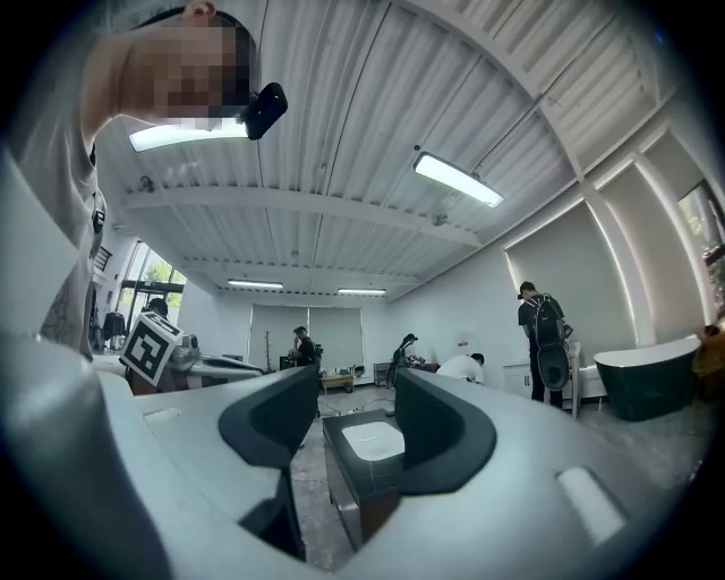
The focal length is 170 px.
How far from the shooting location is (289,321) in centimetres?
467.8

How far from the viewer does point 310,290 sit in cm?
470.7

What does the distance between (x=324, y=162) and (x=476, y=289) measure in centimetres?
315.5

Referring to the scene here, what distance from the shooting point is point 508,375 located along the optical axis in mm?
1702

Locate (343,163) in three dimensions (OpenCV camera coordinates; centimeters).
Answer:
(-16.5, -116.3, 141.4)

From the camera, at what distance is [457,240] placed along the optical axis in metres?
2.344

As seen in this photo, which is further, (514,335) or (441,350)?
(441,350)

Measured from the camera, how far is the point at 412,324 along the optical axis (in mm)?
4491

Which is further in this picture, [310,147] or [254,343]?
[254,343]

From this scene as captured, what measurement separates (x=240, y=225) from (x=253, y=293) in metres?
3.062

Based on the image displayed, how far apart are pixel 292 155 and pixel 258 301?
4.312 meters

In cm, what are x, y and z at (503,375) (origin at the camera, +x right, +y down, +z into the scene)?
(233.0, 146.8, 212.5)

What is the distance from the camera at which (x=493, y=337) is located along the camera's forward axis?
243.2cm

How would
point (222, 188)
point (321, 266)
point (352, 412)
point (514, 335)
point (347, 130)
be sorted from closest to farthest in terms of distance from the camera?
point (347, 130) → point (222, 188) → point (514, 335) → point (352, 412) → point (321, 266)

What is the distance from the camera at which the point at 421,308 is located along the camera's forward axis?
4.213 metres

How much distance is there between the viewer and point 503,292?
236.1cm

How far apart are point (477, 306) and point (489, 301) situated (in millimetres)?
265

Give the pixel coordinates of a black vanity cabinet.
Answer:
(341, 477)

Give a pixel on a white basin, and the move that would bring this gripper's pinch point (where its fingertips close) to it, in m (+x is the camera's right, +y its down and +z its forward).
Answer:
(368,441), offset (0.050, 0.827, 0.663)
